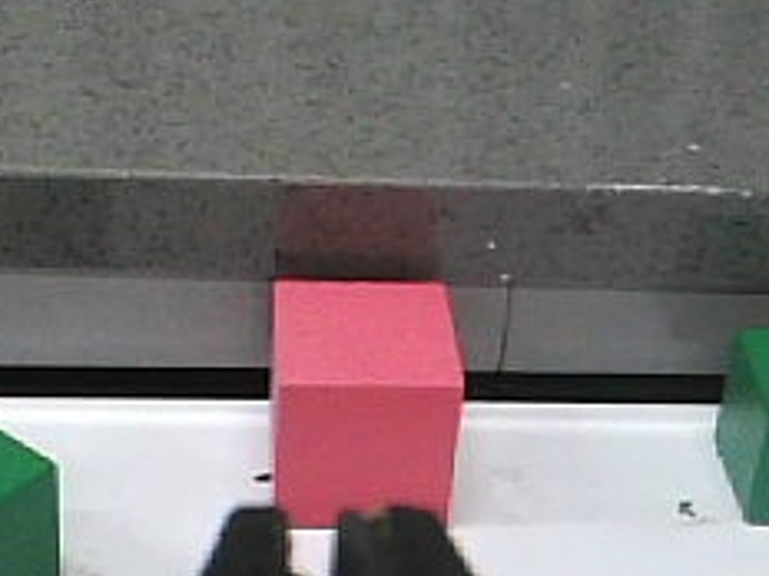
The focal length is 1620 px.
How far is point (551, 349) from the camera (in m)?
0.593
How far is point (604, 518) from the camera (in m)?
0.550
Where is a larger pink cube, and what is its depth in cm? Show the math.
Location: (366, 352)
Edges: (273, 403), (462, 403)
Size in the image = 462 - 273 = 189 px
Physical size ~ 5.9 cm
Depth = focal length * physical size / size in the image = 1620 * 5.9 / 189 = 50.6 cm
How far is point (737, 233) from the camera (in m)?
0.565
